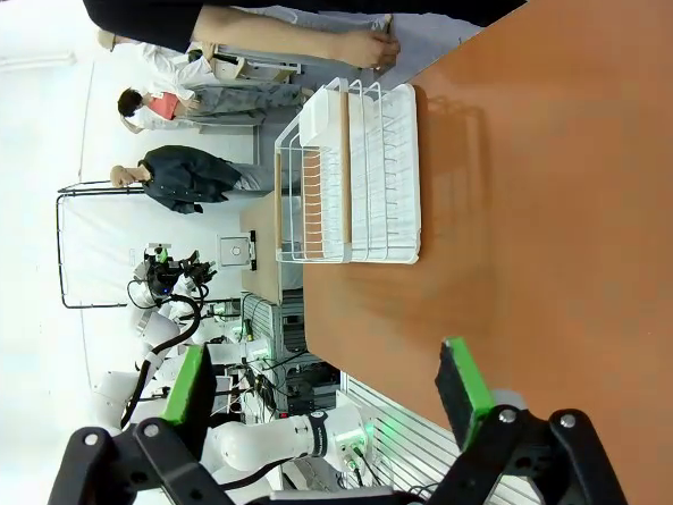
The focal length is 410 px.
Tell me which of point x=83, y=381 and point x=645, y=501 is more distant from the lens. Format: JSON
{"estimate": "point x=83, y=381"}
What is the distance between the camera and the table at x=557, y=200 in m? Format: JSON
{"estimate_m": 0.427}
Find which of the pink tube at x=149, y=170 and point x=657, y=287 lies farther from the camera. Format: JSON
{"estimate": null}
